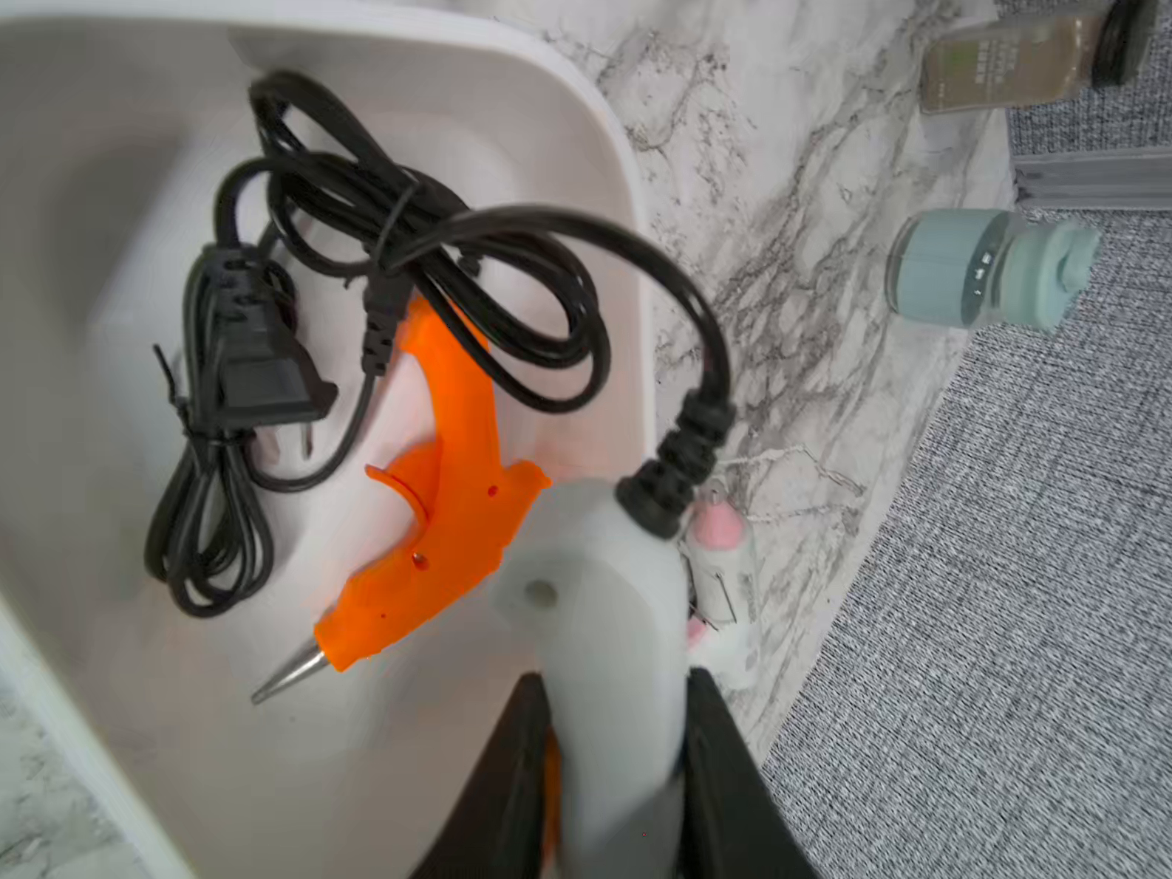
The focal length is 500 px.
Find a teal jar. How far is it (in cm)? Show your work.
Pixel: (977, 267)
Endpoints: (989, 323), (995, 210)
Span in the image = sqrt((995 - 989)^2 + (323 - 210)^2) = 113 px
Actual span ≈ 7.8 cm
Distance = focal length * actual span / span in the image = 500 * 7.8 / 113 = 34.5 cm
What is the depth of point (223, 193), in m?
0.124
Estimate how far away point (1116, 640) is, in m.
0.441
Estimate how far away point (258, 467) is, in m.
0.160
